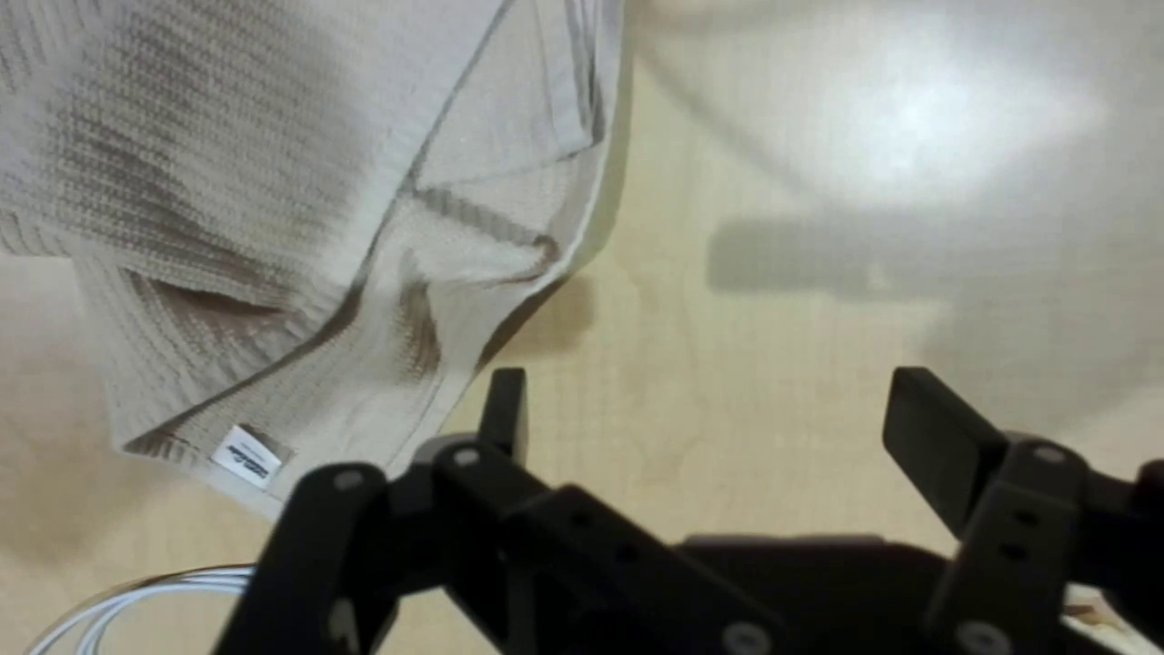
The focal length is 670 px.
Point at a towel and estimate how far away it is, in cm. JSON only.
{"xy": [274, 136], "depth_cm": 23.6}
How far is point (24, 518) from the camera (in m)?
0.29
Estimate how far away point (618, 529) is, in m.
0.09
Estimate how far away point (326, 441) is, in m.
0.28
